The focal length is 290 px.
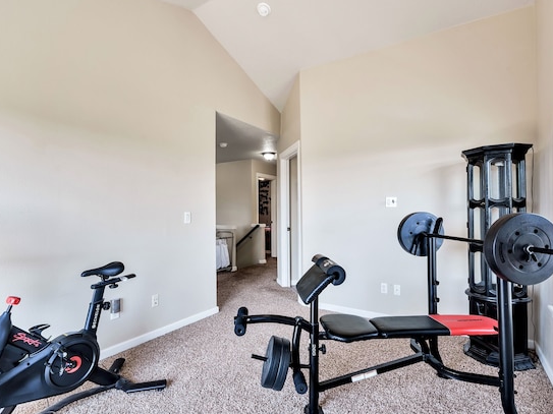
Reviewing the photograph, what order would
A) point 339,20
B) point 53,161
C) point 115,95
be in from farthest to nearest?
1. point 339,20
2. point 115,95
3. point 53,161

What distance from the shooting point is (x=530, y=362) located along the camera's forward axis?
2150 millimetres

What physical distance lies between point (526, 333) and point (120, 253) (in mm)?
3201

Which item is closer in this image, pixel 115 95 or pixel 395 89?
pixel 115 95

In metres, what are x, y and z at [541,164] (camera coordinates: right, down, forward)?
(2.03, -0.33, 2.27)

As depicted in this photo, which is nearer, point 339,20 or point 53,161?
point 53,161

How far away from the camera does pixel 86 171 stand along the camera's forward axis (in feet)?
7.08

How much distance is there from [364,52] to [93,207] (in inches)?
120

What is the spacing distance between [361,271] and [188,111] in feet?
8.15

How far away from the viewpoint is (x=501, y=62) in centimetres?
255

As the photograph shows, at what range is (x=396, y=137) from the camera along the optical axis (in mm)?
2997

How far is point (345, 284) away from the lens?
3.25 m

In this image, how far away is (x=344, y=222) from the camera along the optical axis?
3258mm

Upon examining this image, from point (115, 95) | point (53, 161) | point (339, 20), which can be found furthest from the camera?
point (339, 20)

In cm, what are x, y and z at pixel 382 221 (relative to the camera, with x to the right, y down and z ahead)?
(110, 15, 305)

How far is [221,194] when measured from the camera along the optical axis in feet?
21.6

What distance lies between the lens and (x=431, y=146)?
284cm

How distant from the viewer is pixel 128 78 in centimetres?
246

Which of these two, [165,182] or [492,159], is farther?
[165,182]

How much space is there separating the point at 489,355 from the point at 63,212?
331 cm

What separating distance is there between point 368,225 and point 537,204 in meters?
1.36

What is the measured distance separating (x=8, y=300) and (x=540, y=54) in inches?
152

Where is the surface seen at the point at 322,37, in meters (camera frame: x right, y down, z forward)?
(0.48, -1.79, 3.07)
